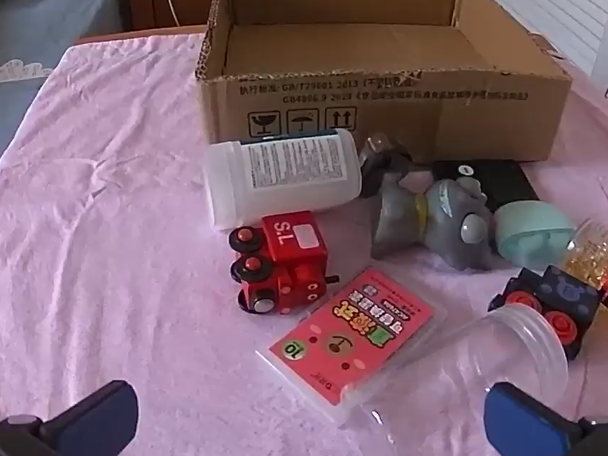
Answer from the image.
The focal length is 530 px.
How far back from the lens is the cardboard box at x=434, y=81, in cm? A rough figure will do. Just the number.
31
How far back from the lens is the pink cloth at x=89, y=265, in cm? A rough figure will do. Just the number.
30
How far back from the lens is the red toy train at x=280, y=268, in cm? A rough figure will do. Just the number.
27
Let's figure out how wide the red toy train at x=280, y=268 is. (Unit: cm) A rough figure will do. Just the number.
5
